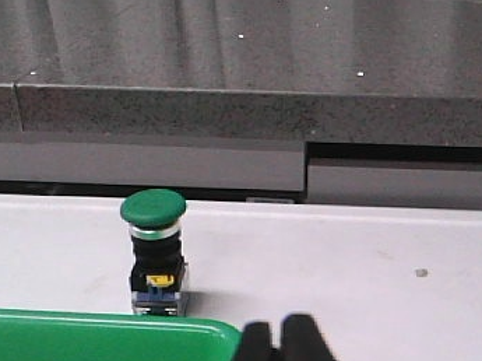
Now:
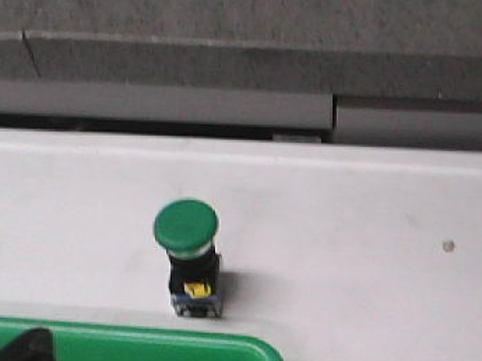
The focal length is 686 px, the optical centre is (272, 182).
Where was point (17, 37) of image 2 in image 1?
[9, 86]
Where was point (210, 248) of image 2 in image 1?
[176, 232]
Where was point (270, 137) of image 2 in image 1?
[244, 199]
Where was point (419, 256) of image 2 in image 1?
[394, 282]
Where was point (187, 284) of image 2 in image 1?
[150, 276]
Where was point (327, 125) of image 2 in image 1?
[300, 186]
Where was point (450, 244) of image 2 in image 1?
[423, 271]
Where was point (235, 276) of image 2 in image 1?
[201, 295]
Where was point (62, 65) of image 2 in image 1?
[47, 114]
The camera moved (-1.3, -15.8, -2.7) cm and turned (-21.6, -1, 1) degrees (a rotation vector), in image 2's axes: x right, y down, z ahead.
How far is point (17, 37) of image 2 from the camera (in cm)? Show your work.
Match in image 1: (9, 86)
Lens distortion: small
Without the rotation = (9, 86) rotated by (21.6, 1, -1) degrees = (-16, -200)
Disparity in y = -200 - 37 = -237 px
Pixels from centre = -200 - 182 = -382 px
Depth = (focal length * move down - pixels from centre * move ahead) / disparity = (686 * (-15.8) - (-382) * (-2.7)) / (-237) = (-10838.8 - 1031.4) / (-237) = -11870.2 / (-237) = 50.1 cm
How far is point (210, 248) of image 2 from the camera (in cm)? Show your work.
Match in image 1: (176, 232)
Lens distortion: small
Without the rotation = (176, 232) rotated by (21.6, 1, -1) degrees = (183, -31)
Disparity in y = -31 - 248 = -279 px
Pixels from centre = -31 - 182 = -213 px
Depth = (focal length * move down - pixels from centre * move ahead) / disparity = (686 * (-15.8) - (-213) * (-2.7)) / (-279) = (-10838.8 - 575.1) / (-279) = -11413.9 / (-279) = 40.9 cm
